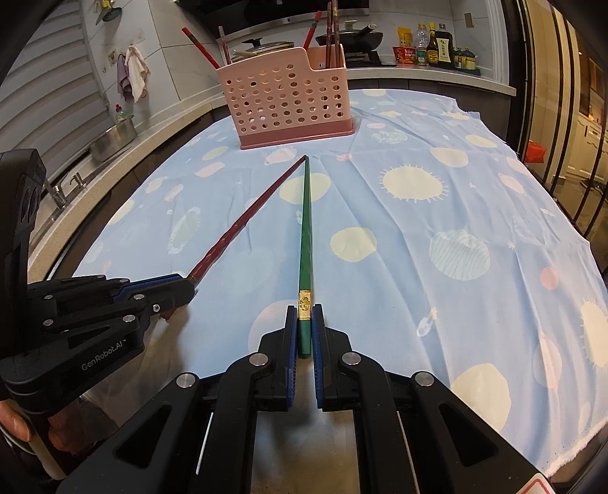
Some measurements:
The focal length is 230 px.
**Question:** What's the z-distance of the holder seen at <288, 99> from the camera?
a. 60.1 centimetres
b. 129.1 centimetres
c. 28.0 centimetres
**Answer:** c

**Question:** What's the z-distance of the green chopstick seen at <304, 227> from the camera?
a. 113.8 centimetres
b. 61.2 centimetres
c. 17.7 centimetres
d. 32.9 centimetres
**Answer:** c

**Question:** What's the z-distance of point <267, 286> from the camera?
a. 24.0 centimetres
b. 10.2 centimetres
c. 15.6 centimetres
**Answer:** c

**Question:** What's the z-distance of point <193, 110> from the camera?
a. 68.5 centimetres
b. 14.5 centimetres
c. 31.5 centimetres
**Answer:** a

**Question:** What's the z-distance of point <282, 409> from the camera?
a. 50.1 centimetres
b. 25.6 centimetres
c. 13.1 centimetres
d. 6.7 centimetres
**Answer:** d

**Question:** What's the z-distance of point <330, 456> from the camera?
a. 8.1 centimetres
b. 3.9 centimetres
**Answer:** a

